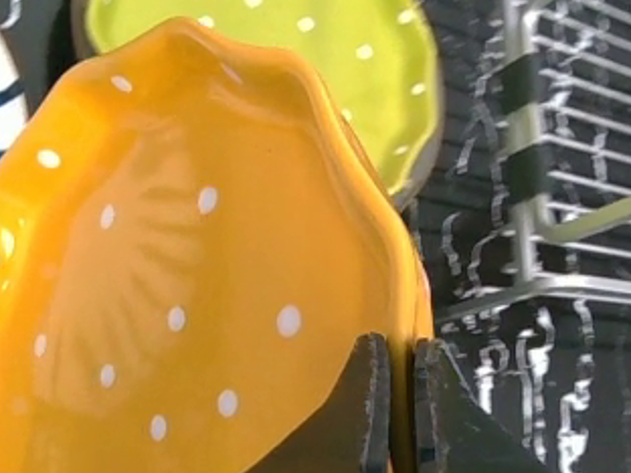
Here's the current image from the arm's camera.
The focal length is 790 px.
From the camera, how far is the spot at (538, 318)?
51.4 centimetres
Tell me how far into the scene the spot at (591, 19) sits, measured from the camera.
61.9 centimetres
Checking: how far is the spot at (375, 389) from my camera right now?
11.4 centimetres
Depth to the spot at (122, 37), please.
38.2 centimetres
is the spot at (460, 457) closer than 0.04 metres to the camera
no
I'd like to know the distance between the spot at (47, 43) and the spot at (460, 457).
37.2 centimetres
